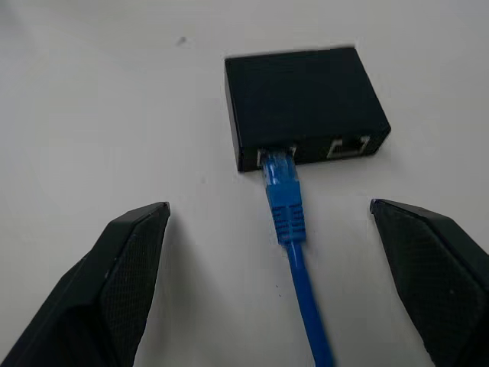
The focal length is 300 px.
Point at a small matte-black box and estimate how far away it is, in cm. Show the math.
Position in the image: (308, 102)
Opposite edges: (230, 115), (375, 96)
Apparent size = sqrt((375 - 230)^2 + (115 - 96)^2) = 146 px
Actual size: about 5.5 cm
Distance = focal length * actual size / apparent size = 300 * 5.5 / 146 = 11.3 cm
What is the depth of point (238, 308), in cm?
9.8
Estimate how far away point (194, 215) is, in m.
0.11
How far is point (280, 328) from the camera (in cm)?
9.5
